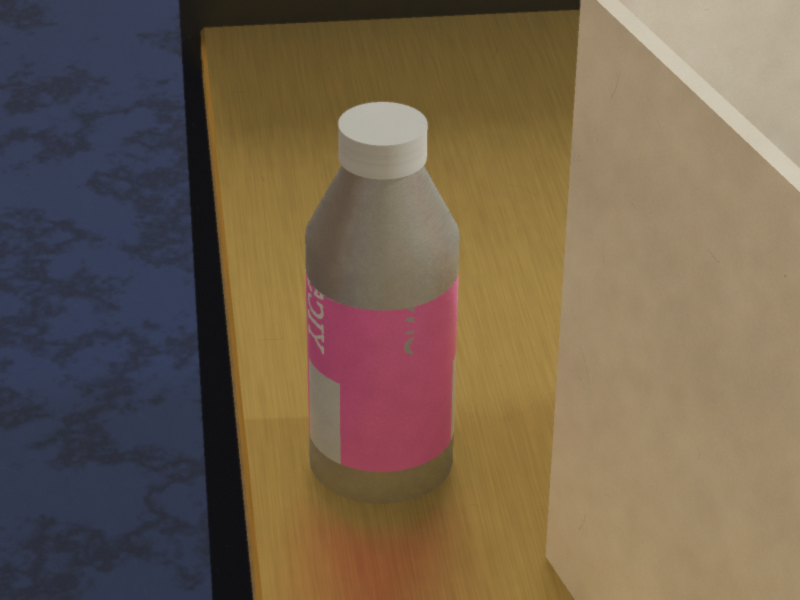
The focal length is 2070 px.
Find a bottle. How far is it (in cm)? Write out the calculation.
Location: (381, 314)
Edge pixels: (382, 102), (382, 503)
Apparent size = 503 − 102 = 401 px
Actual size ≈ 14.9 cm
Depth = focal length × actual size / apparent size = 2070 × 14.9 / 401 = 76.9 cm
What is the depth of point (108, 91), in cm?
236.0
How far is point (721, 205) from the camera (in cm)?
55.0
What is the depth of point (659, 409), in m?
0.613
